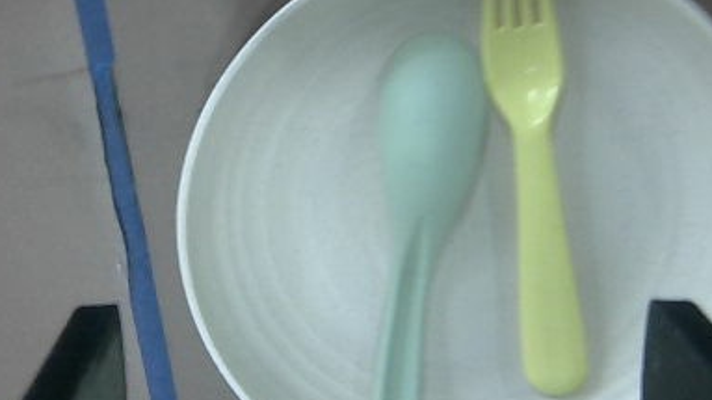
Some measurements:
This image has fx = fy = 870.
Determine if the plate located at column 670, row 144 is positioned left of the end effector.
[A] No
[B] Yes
A
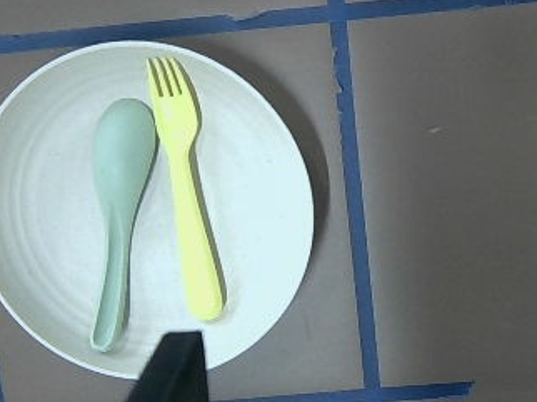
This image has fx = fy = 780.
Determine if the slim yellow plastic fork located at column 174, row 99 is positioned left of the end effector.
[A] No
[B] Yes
B
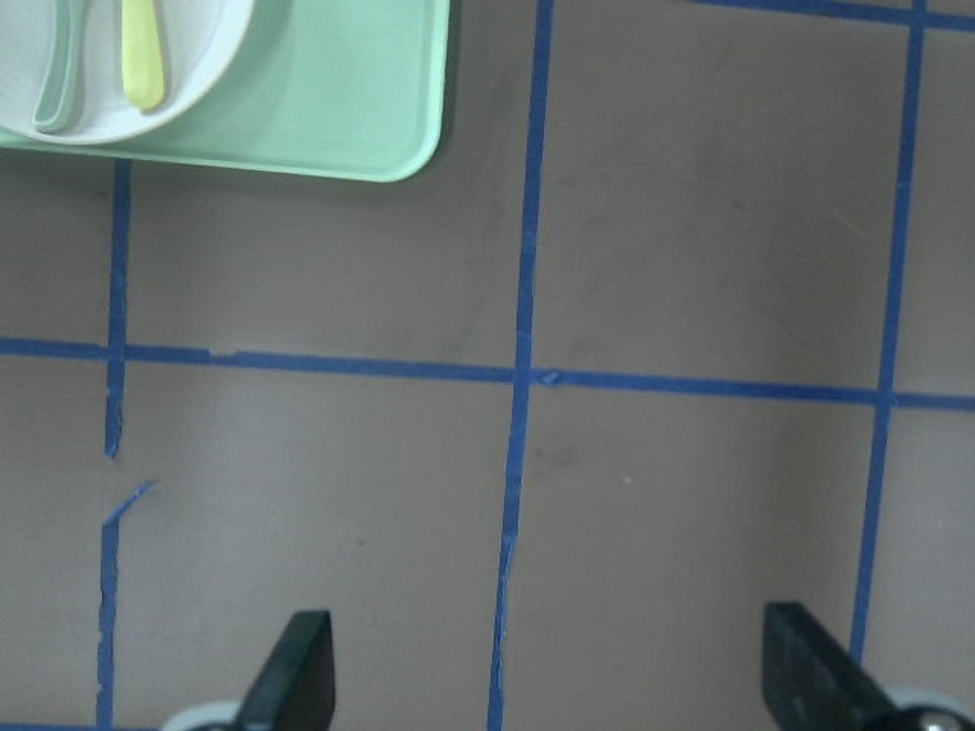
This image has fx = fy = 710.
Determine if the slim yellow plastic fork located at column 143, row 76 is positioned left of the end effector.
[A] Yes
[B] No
A
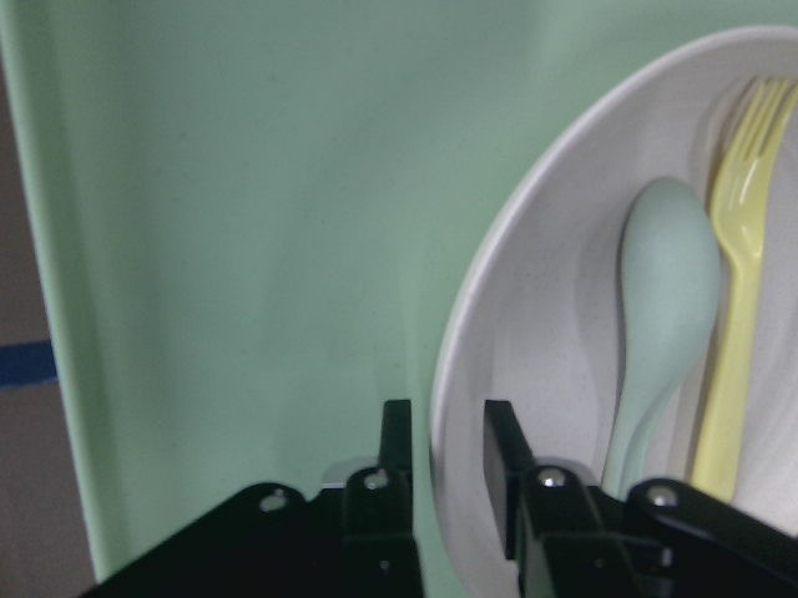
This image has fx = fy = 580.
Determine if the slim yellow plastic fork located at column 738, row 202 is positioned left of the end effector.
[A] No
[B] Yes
A
